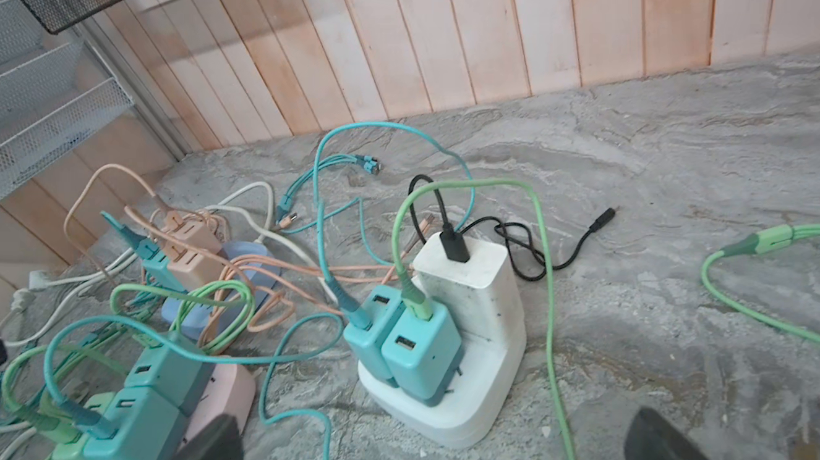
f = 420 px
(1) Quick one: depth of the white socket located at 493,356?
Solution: ~25.4 cm.
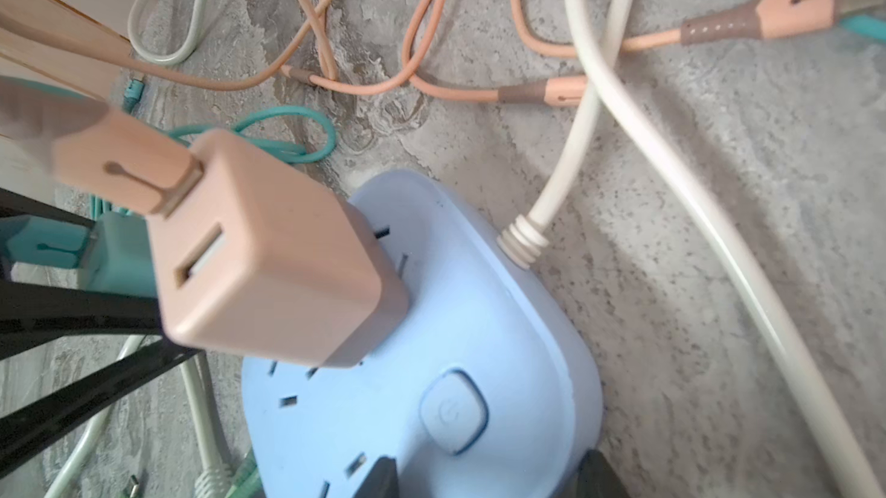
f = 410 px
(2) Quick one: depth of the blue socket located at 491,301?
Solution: ~9.5 cm.
